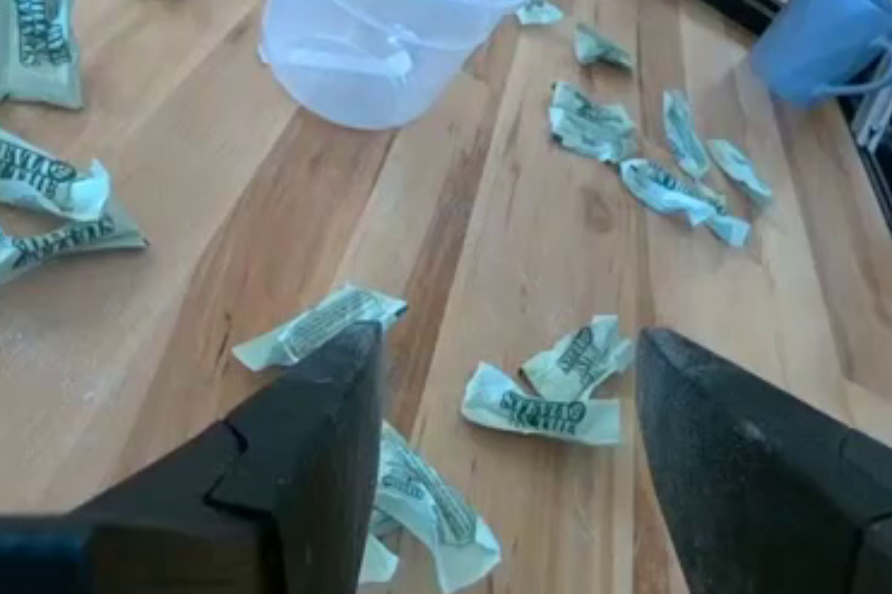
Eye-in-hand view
Q1. To help someone find the thin white packet at x=8, y=174, should I tell them to look left of the green-and-white packet at x=421, y=501 in the image?
A1. yes

Q2. If you read the image row by row starting at the top edge, which of the thin white packet at x=8, y=174 or the green-and-white packet at x=421, y=501 comes up first?
A2. the thin white packet

Q3. After trading the spots of the green-and-white packet at x=421, y=501 and the thin white packet at x=8, y=174, which way would the thin white packet at x=8, y=174 have moved in the picture, right or left?
A3. right

